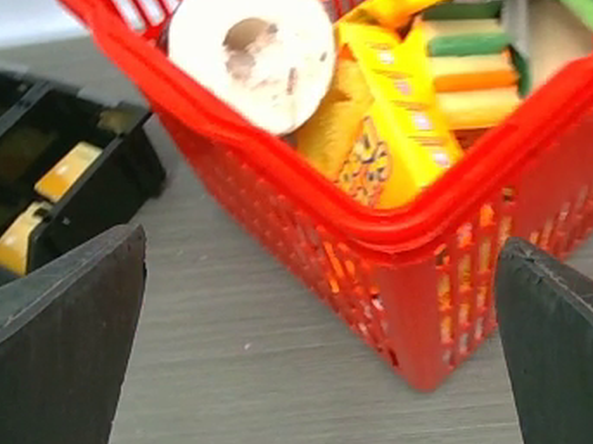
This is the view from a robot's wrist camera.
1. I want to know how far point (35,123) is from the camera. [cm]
58.8cm
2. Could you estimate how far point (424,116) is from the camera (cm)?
37.1cm
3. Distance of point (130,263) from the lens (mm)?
145mm
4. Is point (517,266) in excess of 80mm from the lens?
yes
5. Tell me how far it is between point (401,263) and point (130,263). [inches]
5.0in
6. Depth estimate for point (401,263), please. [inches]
9.8in
